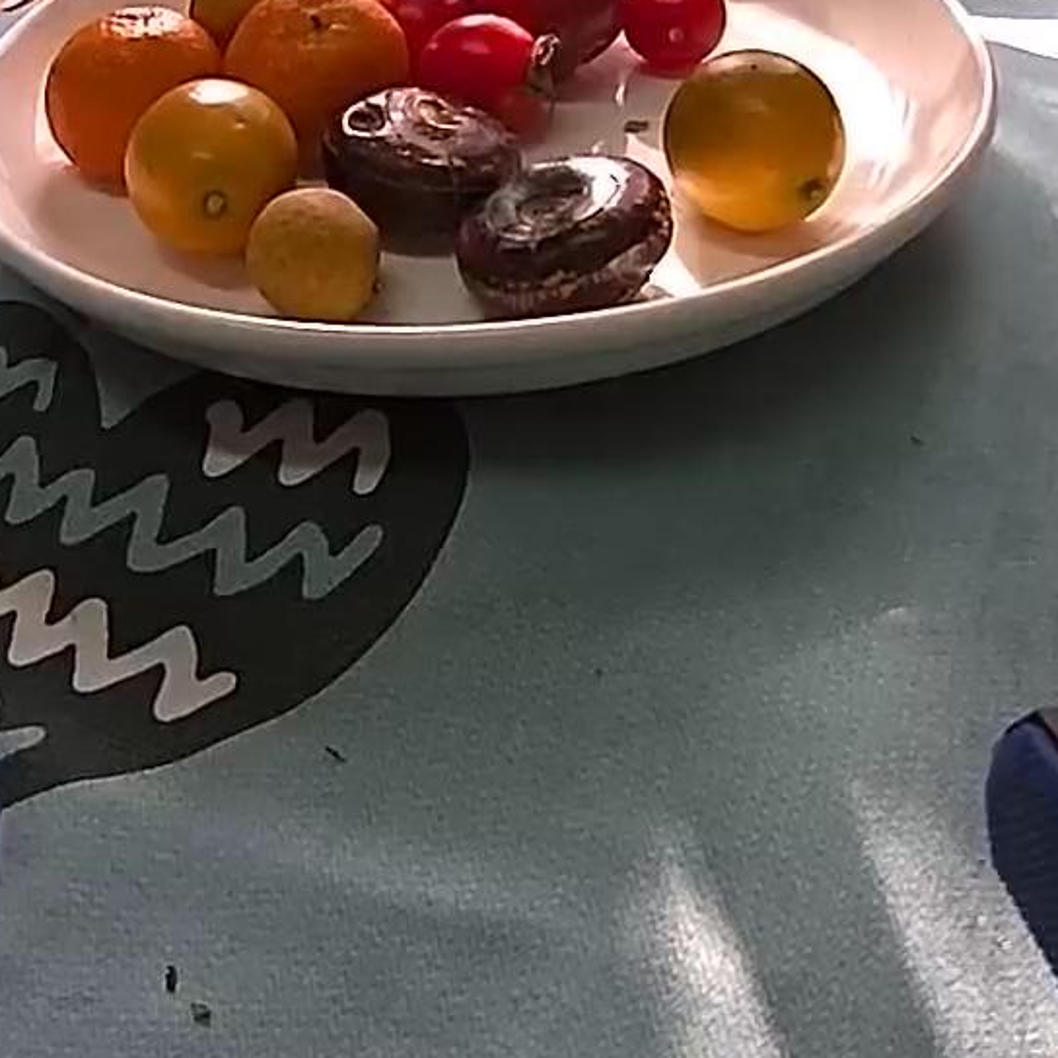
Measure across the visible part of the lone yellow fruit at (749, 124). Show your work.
Actual size ≈ 3.9 cm
Endpoints: (726, 56), (785, 231)
Apparent size = sqrt((785 - 726)^2 + (231 - 56)^2) = 185 px
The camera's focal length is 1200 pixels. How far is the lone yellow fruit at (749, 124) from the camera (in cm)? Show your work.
Distance from the camera = focal length * actual size / apparent size = 1200 * 3.9 / 185 = 25.3 cm
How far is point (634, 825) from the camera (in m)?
0.159
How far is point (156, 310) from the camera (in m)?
0.200
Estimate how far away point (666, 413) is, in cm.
22.2
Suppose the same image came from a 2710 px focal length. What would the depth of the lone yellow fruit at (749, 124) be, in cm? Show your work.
Distance from the camera = focal length * actual size / apparent size = 2710 * 3.9 / 185 = 57.1 cm
